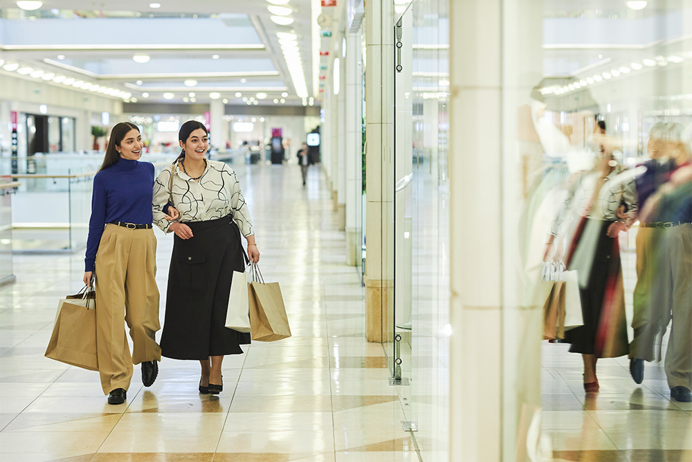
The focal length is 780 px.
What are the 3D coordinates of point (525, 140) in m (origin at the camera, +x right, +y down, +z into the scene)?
(0.56, -0.28, 2.42)

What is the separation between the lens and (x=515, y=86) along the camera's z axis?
243 cm

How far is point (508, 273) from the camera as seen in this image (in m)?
2.50

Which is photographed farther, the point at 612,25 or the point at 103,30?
the point at 103,30

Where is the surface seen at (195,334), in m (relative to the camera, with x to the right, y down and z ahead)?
(-0.89, 0.61, 4.59)

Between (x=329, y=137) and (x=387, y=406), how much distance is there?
20691 millimetres

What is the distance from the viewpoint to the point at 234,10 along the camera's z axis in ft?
48.6

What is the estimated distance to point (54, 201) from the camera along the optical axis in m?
13.0

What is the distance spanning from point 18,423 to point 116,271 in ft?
3.22

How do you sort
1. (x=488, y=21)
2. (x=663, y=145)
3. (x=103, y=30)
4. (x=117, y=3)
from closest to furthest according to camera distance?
1. (x=663, y=145)
2. (x=488, y=21)
3. (x=117, y=3)
4. (x=103, y=30)

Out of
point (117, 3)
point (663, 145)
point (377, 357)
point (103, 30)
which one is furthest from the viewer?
point (103, 30)

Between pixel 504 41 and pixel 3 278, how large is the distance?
7.79m

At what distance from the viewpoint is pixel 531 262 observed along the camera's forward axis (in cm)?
241

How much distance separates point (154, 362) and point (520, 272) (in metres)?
3.04

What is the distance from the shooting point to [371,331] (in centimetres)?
611

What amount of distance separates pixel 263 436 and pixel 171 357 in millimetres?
855

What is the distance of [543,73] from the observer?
92.4 inches

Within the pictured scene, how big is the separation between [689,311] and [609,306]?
222 millimetres

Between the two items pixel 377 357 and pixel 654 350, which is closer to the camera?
pixel 654 350

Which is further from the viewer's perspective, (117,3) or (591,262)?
(117,3)

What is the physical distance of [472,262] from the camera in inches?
99.4

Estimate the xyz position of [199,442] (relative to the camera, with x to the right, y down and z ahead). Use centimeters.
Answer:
(-75, 108, 396)

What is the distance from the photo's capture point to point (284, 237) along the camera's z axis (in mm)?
13117
